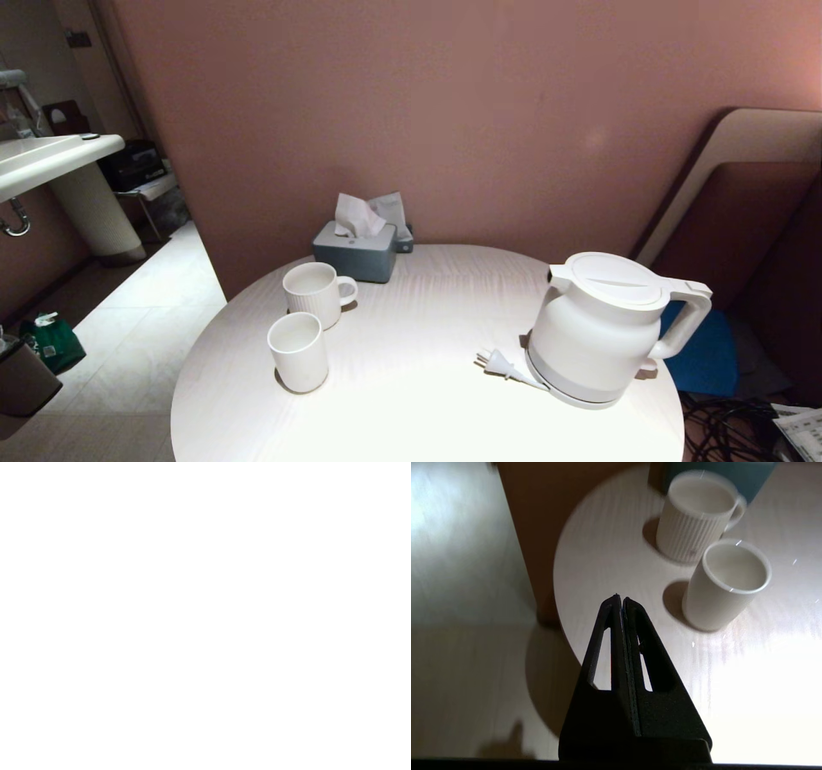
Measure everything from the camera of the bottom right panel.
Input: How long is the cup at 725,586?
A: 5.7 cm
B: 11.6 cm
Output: B
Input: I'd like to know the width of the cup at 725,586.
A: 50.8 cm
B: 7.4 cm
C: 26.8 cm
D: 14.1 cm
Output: B
